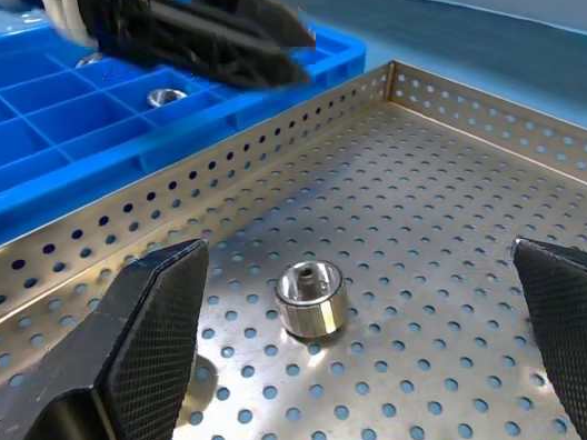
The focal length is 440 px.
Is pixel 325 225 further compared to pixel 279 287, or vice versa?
pixel 325 225

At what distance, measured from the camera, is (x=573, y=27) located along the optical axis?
53.8 centimetres

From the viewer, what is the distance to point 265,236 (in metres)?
0.28

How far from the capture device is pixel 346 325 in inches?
8.95

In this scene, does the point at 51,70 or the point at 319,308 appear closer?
the point at 319,308

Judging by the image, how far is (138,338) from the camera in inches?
2.57

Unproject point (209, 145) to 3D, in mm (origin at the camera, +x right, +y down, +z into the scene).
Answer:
(-53, -48, 278)

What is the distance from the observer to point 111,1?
0.631 ft

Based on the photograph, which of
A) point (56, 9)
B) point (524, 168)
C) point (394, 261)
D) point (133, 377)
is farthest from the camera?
point (524, 168)

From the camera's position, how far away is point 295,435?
188 mm

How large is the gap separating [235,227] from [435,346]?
13.8 centimetres

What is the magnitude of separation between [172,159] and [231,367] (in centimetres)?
12.5

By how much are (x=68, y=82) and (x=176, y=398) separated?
0.35 metres

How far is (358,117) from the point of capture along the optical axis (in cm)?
38.2

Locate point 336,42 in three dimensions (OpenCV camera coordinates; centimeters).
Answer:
(3.7, -15.2, 36.8)

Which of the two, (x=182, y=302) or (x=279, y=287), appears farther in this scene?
(x=279, y=287)

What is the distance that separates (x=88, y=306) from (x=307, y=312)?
0.12 meters

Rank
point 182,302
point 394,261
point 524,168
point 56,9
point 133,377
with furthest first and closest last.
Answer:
point 524,168
point 394,261
point 56,9
point 182,302
point 133,377

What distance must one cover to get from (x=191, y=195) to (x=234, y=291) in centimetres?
7.0

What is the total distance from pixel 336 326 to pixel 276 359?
0.03 metres

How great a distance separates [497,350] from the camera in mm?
216

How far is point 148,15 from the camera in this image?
0.19 m

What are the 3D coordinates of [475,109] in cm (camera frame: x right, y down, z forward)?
(15.2, -9.2, 35.5)
